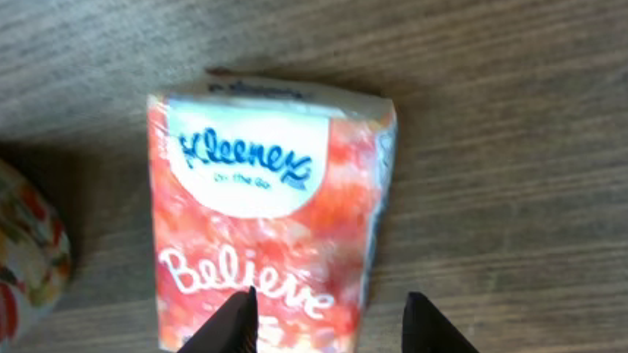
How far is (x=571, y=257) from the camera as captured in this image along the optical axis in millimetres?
122

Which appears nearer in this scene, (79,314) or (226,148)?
(226,148)

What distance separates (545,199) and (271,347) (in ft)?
0.257

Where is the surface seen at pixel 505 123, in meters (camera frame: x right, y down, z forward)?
(0.047, -0.013, 0.113)

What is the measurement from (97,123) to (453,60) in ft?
0.338

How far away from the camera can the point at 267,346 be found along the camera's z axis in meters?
0.123

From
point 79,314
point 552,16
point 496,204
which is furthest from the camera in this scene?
point 79,314

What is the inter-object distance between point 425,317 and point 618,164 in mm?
67

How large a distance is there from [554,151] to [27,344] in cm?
19.7

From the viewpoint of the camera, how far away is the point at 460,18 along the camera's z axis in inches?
4.18

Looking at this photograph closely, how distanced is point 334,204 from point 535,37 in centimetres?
5.9

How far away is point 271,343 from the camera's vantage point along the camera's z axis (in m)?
0.122

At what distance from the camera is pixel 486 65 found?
0.109 metres

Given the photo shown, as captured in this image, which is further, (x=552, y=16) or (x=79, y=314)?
(x=79, y=314)

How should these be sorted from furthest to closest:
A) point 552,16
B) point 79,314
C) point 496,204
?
1. point 79,314
2. point 496,204
3. point 552,16

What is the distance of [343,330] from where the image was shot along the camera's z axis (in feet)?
0.387

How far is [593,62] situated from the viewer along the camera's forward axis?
0.103m

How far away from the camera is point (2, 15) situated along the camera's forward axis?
5.34 inches

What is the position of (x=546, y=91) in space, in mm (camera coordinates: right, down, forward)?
(55, -20, 108)

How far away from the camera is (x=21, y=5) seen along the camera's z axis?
0.436ft

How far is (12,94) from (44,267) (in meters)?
0.054

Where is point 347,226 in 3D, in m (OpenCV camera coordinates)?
(0.008, 0.011, 0.108)

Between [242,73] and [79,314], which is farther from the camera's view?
[79,314]
